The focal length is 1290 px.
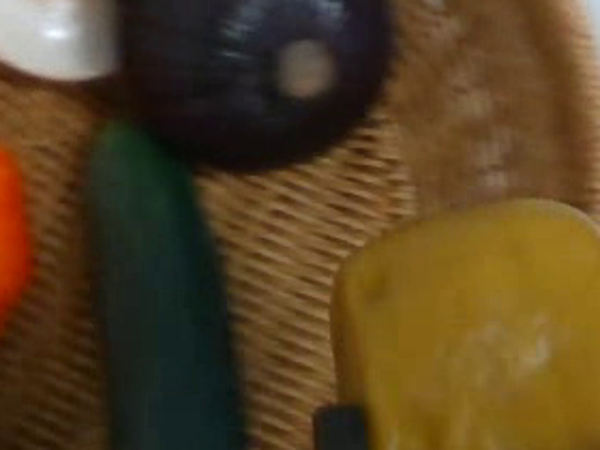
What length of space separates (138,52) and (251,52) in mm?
32

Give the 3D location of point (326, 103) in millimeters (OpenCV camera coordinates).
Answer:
(7, -33, 360)

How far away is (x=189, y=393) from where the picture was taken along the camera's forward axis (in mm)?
331

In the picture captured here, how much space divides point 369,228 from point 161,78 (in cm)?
8.7

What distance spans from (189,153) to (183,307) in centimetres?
5.0

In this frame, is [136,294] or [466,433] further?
[136,294]

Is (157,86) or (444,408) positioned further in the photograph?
(157,86)

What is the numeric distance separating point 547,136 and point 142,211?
0.380ft

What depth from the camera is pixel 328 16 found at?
1.158 feet

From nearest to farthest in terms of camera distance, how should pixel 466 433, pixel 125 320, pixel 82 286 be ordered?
pixel 466 433 < pixel 125 320 < pixel 82 286

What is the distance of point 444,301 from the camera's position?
0.198 meters

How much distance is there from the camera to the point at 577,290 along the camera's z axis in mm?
198

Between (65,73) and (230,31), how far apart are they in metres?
0.071

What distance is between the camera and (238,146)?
0.365 meters

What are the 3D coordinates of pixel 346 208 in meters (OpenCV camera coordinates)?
(0.014, -0.005, 0.408)

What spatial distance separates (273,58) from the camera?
34.9 centimetres

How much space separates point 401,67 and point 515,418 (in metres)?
0.243

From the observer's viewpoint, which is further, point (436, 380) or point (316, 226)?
point (316, 226)

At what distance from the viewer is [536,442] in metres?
0.187

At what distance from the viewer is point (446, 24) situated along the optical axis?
16.12 inches

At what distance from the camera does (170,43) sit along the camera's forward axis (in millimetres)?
352

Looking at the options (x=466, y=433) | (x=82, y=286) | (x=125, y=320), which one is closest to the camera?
(x=466, y=433)

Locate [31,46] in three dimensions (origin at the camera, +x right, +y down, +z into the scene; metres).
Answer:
(-0.080, -0.053, 0.390)
